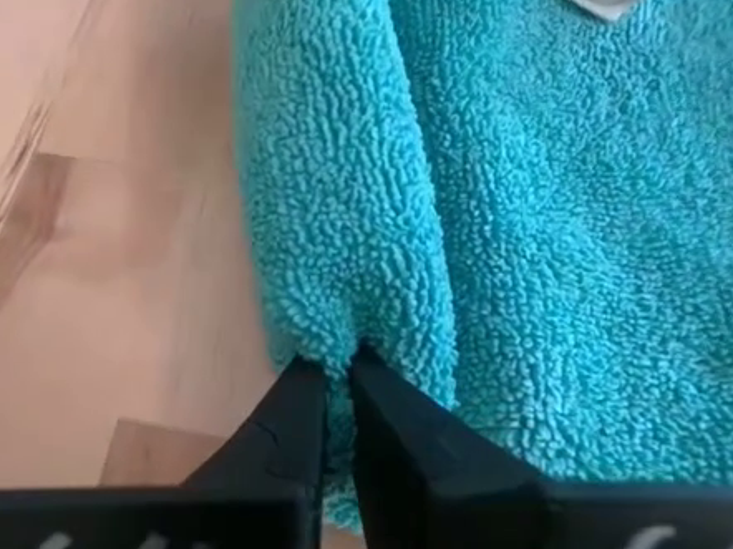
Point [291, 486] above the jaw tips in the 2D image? no
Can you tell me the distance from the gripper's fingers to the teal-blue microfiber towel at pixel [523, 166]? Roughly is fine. ~72 mm
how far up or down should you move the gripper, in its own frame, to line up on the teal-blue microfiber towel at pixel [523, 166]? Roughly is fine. 36 mm up
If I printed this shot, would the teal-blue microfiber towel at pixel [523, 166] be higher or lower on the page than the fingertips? higher
